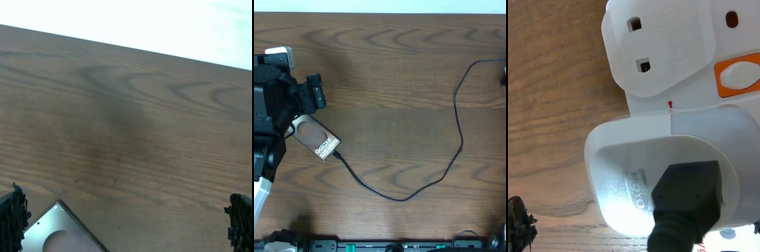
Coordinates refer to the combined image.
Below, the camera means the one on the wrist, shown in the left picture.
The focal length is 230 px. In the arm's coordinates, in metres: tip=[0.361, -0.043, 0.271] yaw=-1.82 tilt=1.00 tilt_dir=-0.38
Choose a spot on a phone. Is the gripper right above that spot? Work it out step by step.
Phone: at (60, 228)
Spot straight below the gripper: (95, 243)
Error right in the image: about -0.052 m
Error up in the image: about 0.020 m
Image right, in the arm's axes = (cos(yaw), sin(yaw)) = (cos(-1.82), sin(-1.82)) = (-0.247, -0.969)
Image up, in the arm's axes = (-sin(yaw), cos(yaw)) = (0.969, -0.247)
Move = error right * image right + error up * image up = -0.052 * (-0.247, -0.969) + 0.020 * (0.969, -0.247) = (0.032, 0.045) m
New position = tip + move = (0.361, -0.043) + (0.032, 0.045) = (0.393, 0.002) m
Length of the move = sqrt(0.032^2 + 0.045^2) = 0.055 m
Lined up (within 0.02 m)? 0.055 >= 0.02, so no
